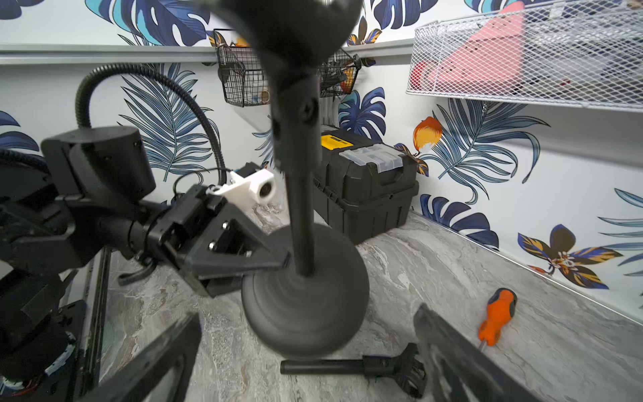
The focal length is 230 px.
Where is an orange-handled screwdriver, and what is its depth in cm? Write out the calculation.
Pixel: (501, 305)
Edges: (488, 345), (507, 288)
Span in the image = sqrt((507 - 488)^2 + (345 - 288)^2) = 60 px
Real span ≈ 10.1 cm
Distance = focal length * real span / span in the image = 230 * 10.1 / 60 = 38.7 cm
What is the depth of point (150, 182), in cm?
22.4
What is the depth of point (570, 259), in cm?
43.5
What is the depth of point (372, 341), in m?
0.35
